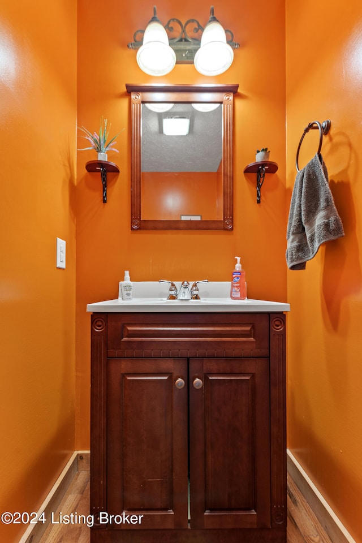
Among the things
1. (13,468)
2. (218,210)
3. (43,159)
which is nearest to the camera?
(13,468)

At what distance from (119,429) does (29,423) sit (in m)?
0.34

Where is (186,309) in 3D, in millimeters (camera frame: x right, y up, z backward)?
(21, -134, -977)

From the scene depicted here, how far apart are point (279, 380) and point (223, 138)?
48.0 inches

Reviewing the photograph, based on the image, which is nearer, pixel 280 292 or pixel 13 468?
pixel 13 468

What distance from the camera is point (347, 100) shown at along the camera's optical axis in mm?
999

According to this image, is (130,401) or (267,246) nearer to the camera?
(130,401)

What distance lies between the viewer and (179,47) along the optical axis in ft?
4.75

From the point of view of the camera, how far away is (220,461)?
954 mm

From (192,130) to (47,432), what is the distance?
5.21ft

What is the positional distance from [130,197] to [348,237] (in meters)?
1.04

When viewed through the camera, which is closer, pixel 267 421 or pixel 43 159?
pixel 267 421

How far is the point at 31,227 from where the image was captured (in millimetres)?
1036

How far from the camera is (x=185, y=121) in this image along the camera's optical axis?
4.80ft

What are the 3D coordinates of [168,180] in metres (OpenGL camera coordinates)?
(-0.07, 0.49, -1.46)

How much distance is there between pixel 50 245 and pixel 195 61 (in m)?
1.18

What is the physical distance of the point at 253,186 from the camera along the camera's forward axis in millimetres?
1492

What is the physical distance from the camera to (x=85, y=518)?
114 centimetres

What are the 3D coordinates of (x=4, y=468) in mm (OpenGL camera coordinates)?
(-548, -611, -851)

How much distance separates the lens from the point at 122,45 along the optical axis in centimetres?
148

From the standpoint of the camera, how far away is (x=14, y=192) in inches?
36.6

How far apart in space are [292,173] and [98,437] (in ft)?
4.87

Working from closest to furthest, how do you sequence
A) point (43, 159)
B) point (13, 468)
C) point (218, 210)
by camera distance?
point (13, 468), point (43, 159), point (218, 210)
